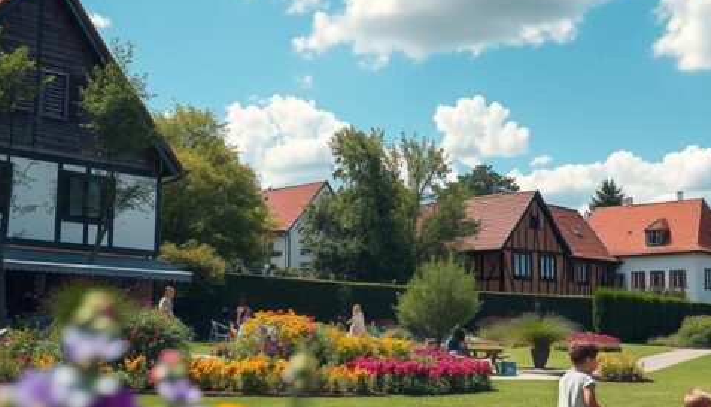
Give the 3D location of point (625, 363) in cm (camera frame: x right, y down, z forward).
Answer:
(691, 408, 2322)

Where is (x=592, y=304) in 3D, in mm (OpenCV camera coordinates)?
(11611, 4963, 44669)

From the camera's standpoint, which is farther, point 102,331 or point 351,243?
point 351,243

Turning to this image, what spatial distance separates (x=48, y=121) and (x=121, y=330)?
50.3 ft

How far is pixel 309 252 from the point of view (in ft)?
170

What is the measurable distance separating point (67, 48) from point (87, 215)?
5.31 metres

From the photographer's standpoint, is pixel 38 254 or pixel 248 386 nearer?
pixel 248 386

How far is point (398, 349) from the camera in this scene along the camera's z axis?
64.3ft

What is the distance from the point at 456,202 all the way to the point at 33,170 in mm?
27327

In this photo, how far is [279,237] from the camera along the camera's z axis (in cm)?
6567

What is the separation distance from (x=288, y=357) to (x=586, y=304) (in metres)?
30.5

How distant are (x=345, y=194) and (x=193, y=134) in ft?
28.0

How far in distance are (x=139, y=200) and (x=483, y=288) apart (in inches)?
1136

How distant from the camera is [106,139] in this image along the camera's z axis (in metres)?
28.6

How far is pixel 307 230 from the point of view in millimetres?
50341

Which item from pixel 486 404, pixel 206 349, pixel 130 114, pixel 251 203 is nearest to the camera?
pixel 486 404

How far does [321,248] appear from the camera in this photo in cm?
4943

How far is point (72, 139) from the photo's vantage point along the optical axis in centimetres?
2968

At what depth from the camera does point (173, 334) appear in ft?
53.7

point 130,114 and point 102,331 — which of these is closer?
point 102,331

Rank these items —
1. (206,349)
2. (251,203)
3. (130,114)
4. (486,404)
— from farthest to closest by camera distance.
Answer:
(251,203) > (130,114) > (206,349) > (486,404)

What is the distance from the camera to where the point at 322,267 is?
4959 centimetres

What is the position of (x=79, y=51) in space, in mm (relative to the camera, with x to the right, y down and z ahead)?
(-8760, -4818, 30502)
